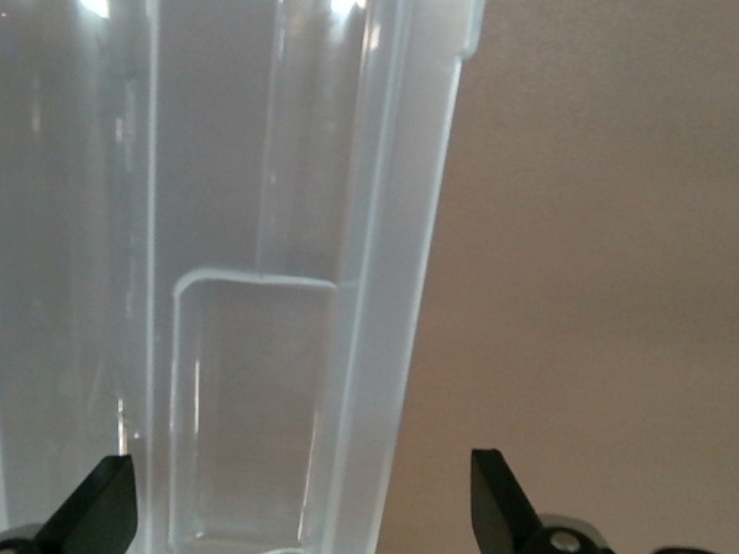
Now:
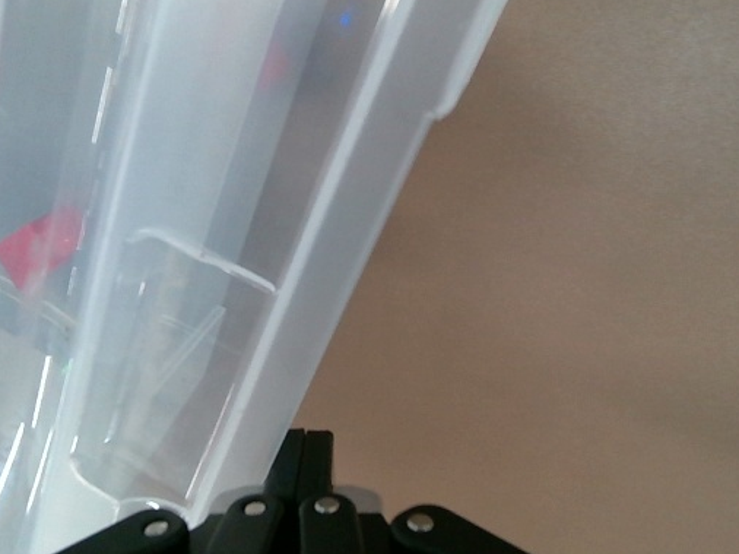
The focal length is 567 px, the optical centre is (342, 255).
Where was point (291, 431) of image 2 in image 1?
on the gripper
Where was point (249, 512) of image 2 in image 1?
on the gripper
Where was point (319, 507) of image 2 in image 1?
on the gripper
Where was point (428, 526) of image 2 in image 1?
on the gripper
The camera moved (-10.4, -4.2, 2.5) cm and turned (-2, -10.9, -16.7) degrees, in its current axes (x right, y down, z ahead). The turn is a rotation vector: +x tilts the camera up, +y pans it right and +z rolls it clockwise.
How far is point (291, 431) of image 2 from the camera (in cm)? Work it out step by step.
Same point in image 1: it moves with the camera, so can't triangulate
Depth: about 15.8 cm
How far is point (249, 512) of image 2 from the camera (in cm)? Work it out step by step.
Same point in image 1: it moves with the camera, so can't triangulate
Depth: about 11.6 cm
